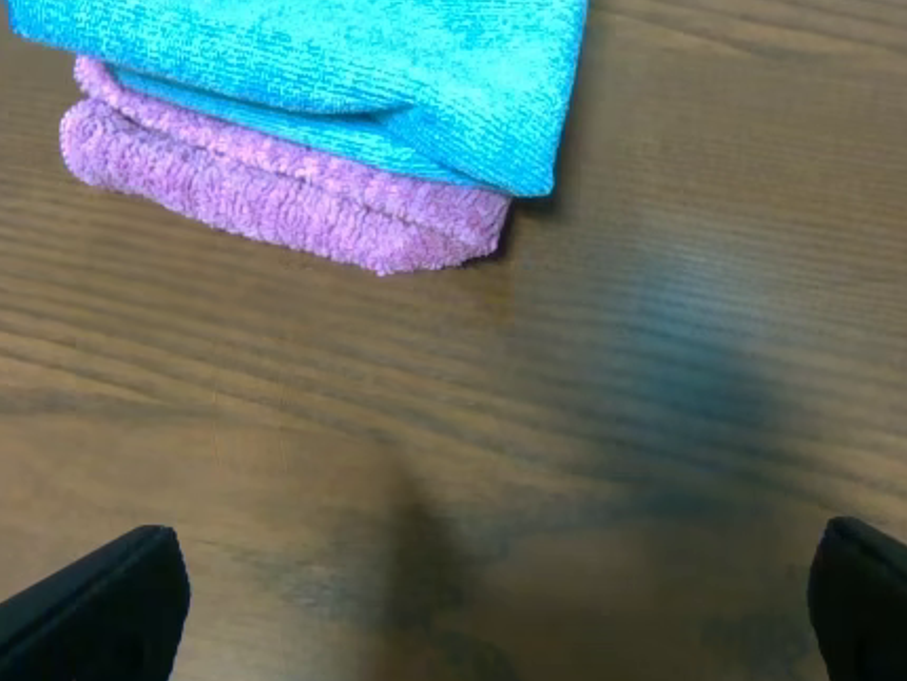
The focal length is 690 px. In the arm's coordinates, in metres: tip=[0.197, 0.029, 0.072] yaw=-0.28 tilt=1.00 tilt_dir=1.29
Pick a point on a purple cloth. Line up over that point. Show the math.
Purple cloth: pixel (266, 188)
Spot straight below the gripper: (478, 628)
Error right in the image ≈ -0.068 m
Error up in the image ≈ 0.123 m
Image right, in the arm's axes = (cos(yaw), sin(yaw)) = (cos(-0.28), sin(-0.28)) = (0.961, -0.276)
Image up, in the arm's axes = (-sin(yaw), cos(yaw)) = (0.276, 0.961)
Move = error right · image right + error up · image up = -0.068 · (0.961, -0.276) + 0.123 · (0.276, 0.961) = (-0.031, 0.137) m
Goal = tip + move = (0.197, 0.029) + (-0.031, 0.137) = (0.166, 0.166) m
Length of the move = √((-0.031)² + 0.137²) = 0.140 m
Lined up already (within 0.02 m)? 0.140 ≥ 0.02, so no
